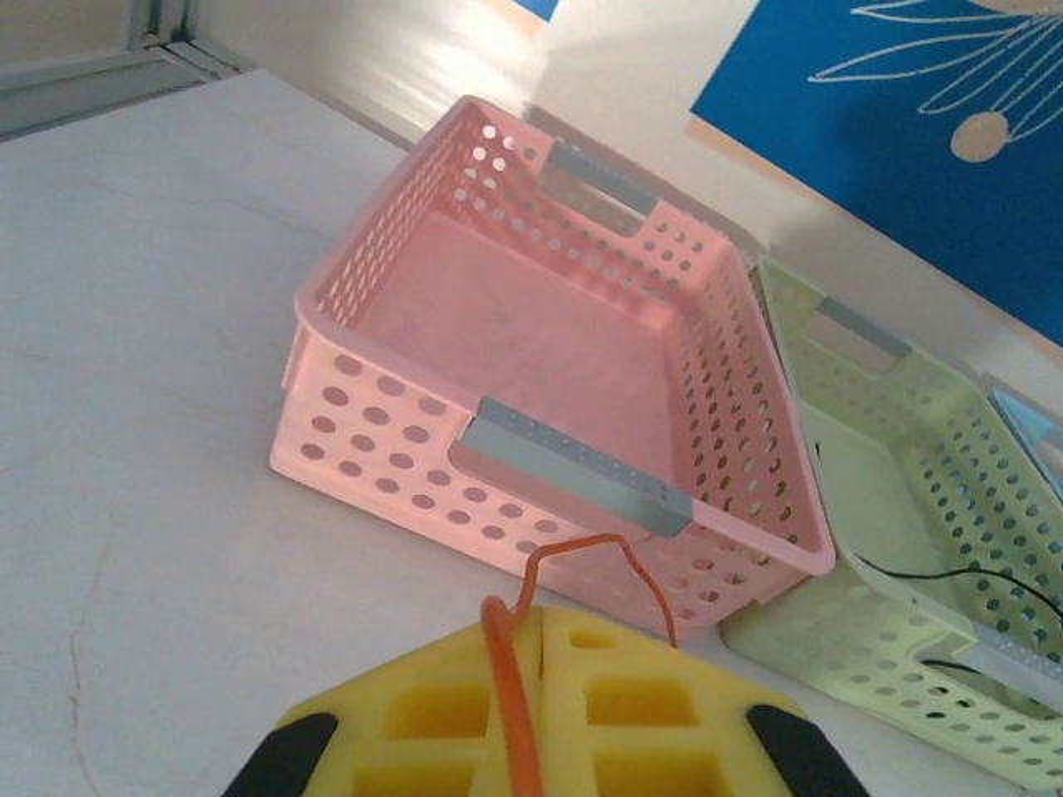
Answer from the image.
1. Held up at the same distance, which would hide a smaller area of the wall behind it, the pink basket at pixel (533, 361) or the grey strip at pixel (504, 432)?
The grey strip
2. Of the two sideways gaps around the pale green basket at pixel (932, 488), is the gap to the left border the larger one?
Yes
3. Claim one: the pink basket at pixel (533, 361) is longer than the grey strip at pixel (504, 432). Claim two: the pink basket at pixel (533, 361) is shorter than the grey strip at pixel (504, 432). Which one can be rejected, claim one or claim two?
Claim two
